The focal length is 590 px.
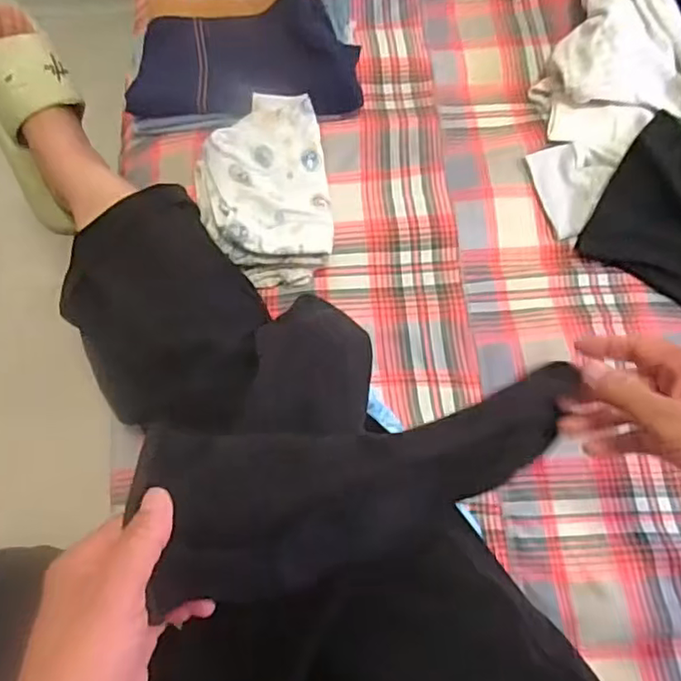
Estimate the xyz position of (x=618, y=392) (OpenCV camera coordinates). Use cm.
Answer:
(15.8, 3.0, 35.0)

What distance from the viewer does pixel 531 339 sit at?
523mm

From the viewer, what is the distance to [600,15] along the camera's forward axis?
579 mm

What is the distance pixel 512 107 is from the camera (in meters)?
0.62

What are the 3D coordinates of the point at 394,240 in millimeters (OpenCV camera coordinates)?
(49, -92, 552)

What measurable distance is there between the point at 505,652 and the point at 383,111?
492 millimetres

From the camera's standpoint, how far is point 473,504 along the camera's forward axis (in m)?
0.48

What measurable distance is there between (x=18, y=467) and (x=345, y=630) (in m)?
0.88

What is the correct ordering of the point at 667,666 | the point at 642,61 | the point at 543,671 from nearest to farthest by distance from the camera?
the point at 543,671 → the point at 667,666 → the point at 642,61

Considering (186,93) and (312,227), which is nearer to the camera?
(312,227)

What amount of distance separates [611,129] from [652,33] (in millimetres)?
108

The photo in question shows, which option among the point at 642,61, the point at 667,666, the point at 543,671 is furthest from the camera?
the point at 642,61

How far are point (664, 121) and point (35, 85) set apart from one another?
602 millimetres

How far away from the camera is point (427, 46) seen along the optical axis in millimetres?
647

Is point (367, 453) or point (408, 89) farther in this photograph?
point (408, 89)

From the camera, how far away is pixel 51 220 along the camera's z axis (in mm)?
667

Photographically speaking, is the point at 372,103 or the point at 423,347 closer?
the point at 423,347

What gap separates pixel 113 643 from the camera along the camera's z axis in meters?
0.23

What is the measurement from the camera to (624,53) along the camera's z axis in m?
0.58

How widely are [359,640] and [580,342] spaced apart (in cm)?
23.9

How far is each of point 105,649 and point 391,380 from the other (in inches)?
12.80

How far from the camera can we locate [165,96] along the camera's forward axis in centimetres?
60.5

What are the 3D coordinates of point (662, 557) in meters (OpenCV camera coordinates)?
(0.241, 0.164, 0.463)
